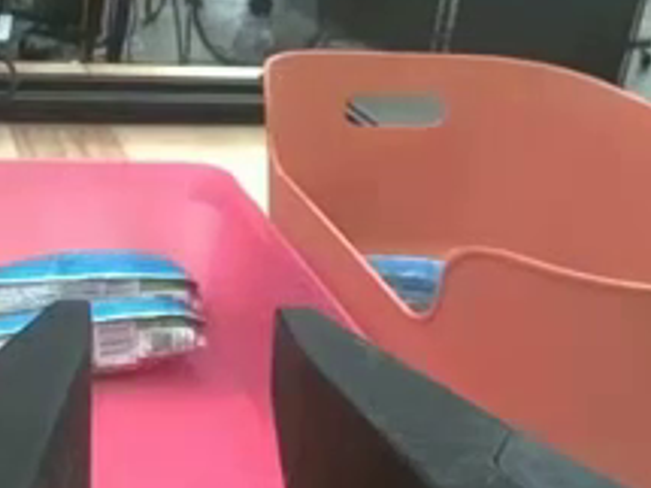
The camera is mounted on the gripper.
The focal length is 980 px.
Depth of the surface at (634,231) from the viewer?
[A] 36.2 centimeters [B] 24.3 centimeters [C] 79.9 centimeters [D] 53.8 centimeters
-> D
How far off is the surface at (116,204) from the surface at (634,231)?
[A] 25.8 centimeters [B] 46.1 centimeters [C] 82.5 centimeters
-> A
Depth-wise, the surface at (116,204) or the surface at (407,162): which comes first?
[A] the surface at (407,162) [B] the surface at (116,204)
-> B
